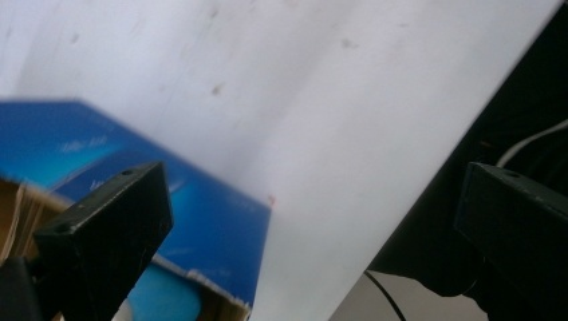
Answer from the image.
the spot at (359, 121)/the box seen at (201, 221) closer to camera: box seen at (201, 221)
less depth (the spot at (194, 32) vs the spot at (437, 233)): spot at (194, 32)
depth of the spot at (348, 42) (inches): 12
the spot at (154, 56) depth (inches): 12
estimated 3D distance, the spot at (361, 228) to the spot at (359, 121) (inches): 5
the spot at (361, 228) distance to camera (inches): 13
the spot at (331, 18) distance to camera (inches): 11
